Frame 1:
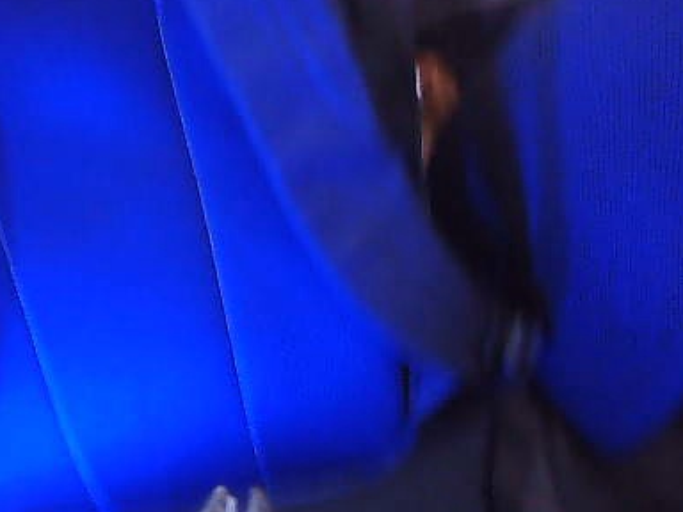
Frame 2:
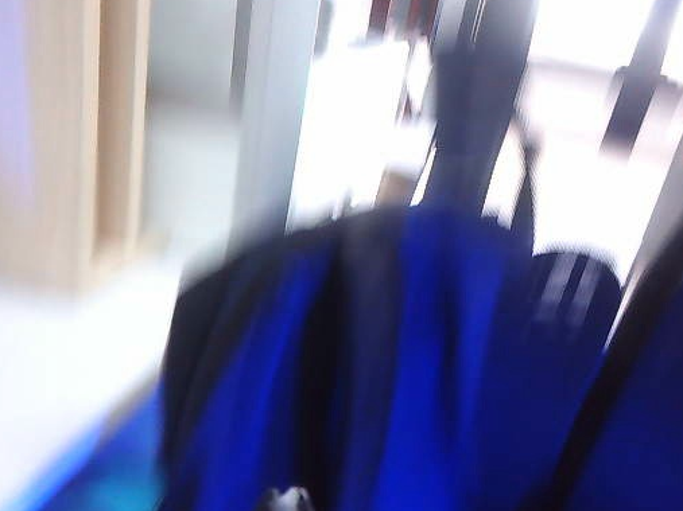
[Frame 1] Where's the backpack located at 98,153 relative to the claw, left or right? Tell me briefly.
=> Left, judging by the image.
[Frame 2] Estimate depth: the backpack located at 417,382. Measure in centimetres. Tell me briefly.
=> I'd estimate 43.6 cm.
